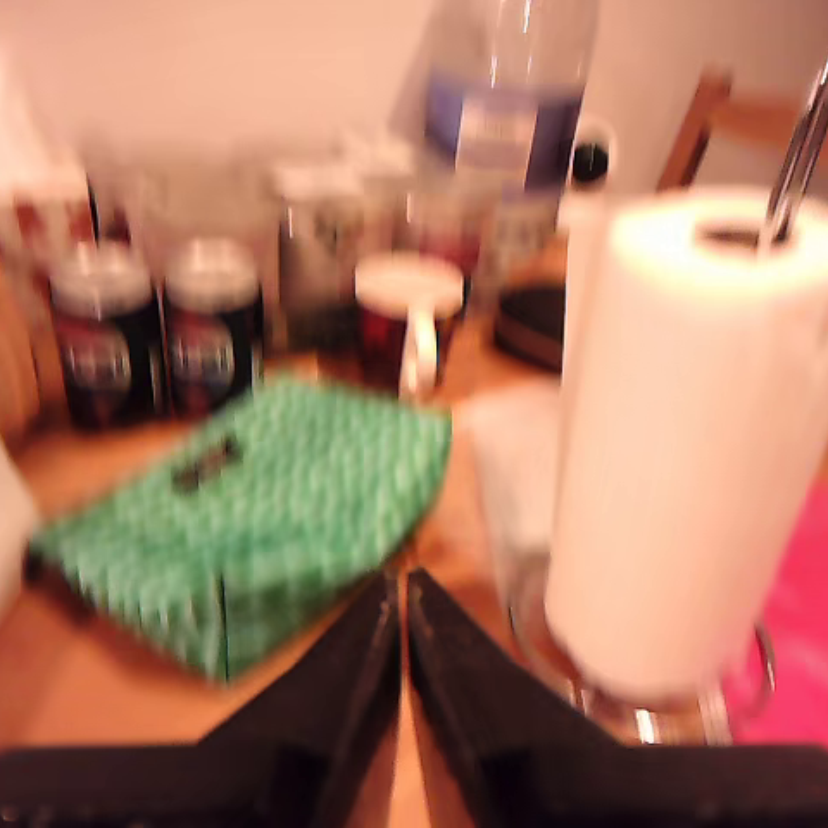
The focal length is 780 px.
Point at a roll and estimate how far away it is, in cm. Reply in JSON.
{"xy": [721, 345], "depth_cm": 25.2}
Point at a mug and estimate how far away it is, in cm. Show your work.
Location: (407, 292)
Edges: (359, 325), (456, 325)
Size in pixels = 456 − 359 = 97 px
Physical size ≈ 7.1 cm
Distance = focal length × physical size / size in pixels = 780 × 7.1 / 97 = 57.1 cm
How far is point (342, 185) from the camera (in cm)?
63.9
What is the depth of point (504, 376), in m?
0.632
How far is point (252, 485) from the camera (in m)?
0.460
